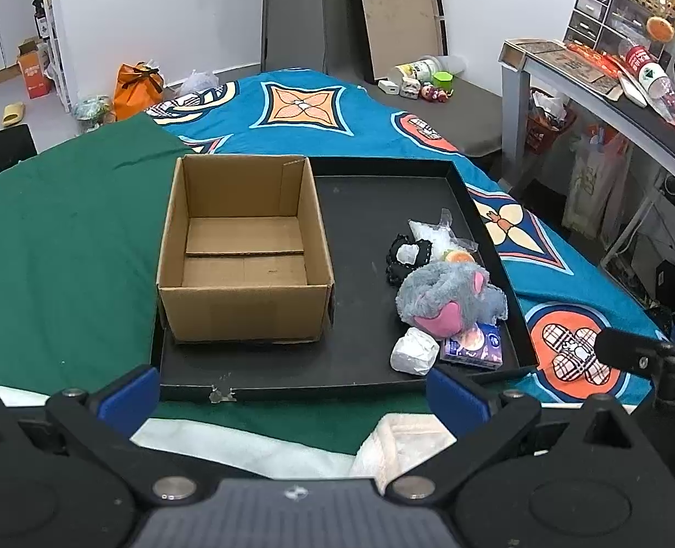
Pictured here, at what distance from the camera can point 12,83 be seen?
1.66 metres

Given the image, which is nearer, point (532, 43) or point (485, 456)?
point (485, 456)

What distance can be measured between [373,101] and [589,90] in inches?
17.45

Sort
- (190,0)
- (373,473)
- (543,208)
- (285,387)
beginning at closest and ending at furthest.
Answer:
1. (373,473)
2. (285,387)
3. (543,208)
4. (190,0)

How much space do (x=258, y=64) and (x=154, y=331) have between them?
1.79 m

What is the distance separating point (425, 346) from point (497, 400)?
1.008 ft

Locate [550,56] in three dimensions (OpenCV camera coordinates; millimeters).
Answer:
(361, -351, 536)

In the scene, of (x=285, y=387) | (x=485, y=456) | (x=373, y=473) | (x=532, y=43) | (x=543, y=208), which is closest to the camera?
(x=485, y=456)

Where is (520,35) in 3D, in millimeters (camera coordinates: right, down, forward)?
(504, -620, 869)

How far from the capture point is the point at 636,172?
708 mm

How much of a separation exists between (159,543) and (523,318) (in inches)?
18.17

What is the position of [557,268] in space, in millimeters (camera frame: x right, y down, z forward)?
(321, -7, 532)

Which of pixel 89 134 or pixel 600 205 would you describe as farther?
pixel 600 205

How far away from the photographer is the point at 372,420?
1.194ft

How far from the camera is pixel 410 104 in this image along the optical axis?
0.88 m

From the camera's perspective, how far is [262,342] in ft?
1.29

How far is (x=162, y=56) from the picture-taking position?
141.6cm

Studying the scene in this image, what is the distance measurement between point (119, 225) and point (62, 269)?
0.330ft

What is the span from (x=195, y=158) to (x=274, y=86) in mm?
435

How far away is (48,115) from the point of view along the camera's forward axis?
4.720ft

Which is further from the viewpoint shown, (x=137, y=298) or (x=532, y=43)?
(x=532, y=43)

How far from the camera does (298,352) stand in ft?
1.32

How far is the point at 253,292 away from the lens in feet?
1.06
